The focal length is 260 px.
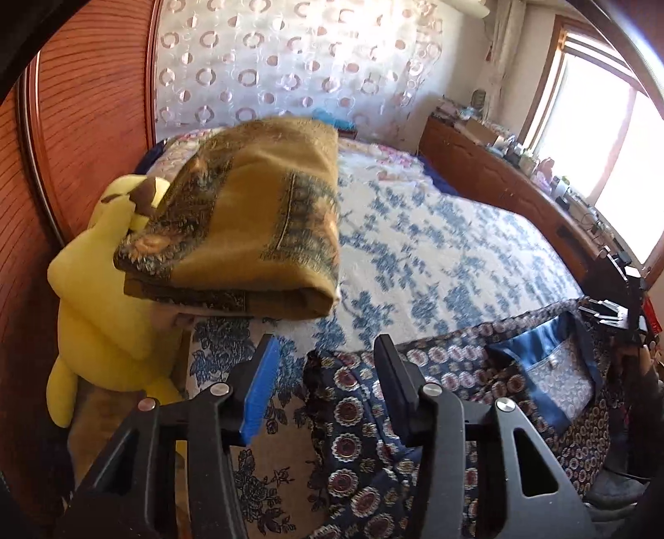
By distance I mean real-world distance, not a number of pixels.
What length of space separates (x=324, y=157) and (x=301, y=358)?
7.22 inches

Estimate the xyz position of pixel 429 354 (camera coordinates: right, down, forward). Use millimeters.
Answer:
(76, 56, 170)

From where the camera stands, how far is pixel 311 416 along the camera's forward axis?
14.0 cm

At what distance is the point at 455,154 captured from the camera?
1.63m

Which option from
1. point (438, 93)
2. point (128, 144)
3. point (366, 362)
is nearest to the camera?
point (366, 362)

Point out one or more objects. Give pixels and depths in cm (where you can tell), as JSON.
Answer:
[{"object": "folded mustard blanket", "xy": [257, 231], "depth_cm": 16.6}, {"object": "yellow plush toy", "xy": [99, 299]}]

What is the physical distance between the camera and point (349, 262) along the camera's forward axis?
0.775 feet

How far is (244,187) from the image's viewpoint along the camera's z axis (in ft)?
0.64

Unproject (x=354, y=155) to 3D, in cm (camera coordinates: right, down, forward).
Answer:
(14.4, -61.2, 115.5)

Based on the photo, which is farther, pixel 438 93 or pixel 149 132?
pixel 438 93

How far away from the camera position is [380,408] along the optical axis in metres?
0.12

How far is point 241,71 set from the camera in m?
1.28

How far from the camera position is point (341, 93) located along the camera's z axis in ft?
5.19

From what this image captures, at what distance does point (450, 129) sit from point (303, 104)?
117.4 centimetres

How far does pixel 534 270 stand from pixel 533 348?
0.21 m

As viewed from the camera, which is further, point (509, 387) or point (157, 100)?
point (157, 100)

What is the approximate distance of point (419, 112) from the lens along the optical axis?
176.7 centimetres

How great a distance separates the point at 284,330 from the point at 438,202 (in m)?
0.33
